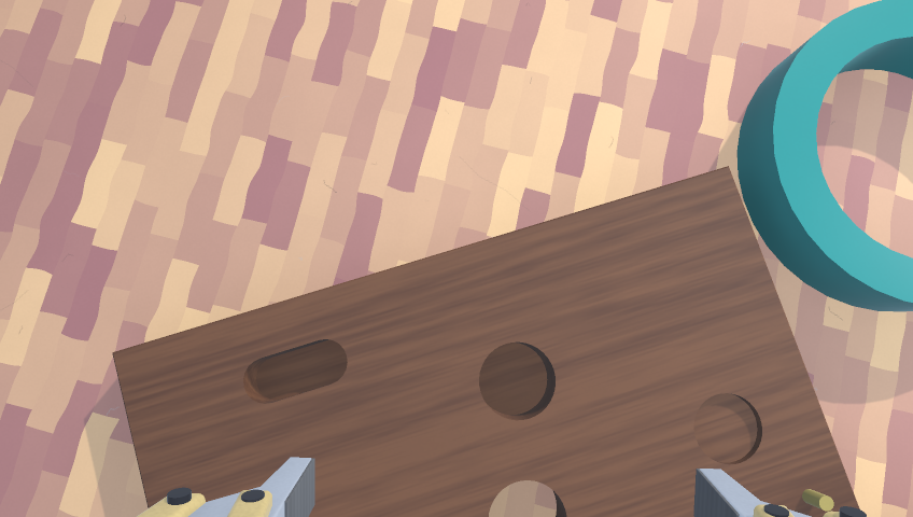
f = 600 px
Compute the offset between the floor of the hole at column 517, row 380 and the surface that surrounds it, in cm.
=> 1.5 centimeters
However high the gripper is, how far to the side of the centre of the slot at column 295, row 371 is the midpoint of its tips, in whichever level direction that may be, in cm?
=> 6.6 centimeters
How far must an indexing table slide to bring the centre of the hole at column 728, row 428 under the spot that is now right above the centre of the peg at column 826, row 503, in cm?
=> 3.1 centimeters
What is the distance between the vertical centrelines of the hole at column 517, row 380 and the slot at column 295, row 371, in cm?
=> 6.9 centimeters
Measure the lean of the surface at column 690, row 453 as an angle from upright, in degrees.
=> 90 deg
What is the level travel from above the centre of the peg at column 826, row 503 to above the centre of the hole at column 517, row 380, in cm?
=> 9.6 centimeters
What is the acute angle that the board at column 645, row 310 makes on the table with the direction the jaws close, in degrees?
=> 19 deg
